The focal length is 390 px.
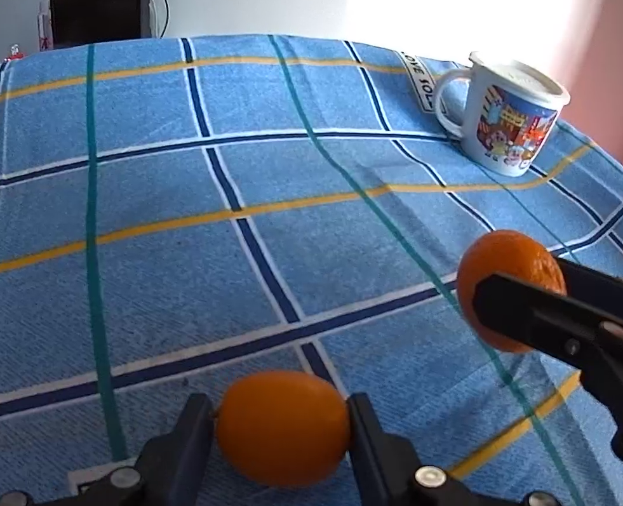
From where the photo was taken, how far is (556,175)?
0.331 metres

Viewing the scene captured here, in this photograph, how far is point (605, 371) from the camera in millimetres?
76

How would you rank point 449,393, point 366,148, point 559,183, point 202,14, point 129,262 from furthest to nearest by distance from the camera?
1. point 202,14
2. point 559,183
3. point 366,148
4. point 129,262
5. point 449,393

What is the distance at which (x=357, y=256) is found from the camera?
195 millimetres

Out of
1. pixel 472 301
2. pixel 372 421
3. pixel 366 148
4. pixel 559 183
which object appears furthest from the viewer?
pixel 559 183

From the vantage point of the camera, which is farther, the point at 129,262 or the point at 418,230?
the point at 418,230

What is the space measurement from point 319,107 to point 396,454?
0.275 meters

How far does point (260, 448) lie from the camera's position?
0.298ft

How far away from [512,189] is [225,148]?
24.4 centimetres

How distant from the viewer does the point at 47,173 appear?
0.200 m

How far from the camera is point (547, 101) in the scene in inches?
10.43

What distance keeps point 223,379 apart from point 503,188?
286 millimetres

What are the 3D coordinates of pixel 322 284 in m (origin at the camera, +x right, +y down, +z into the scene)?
(0.005, 0.014, 0.176)

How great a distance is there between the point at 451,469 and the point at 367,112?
0.932 ft

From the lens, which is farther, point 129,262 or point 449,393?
point 129,262

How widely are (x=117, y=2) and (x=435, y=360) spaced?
1634 millimetres

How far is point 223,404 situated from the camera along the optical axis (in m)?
0.100

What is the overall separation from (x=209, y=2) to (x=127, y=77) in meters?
1.244

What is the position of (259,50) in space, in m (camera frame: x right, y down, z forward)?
(-0.040, -0.174, 0.297)

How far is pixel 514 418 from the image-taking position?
0.447 ft

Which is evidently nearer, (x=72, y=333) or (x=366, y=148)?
(x=72, y=333)

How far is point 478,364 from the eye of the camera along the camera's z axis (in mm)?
155

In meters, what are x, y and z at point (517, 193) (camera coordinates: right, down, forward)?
(0.183, -0.057, 0.308)
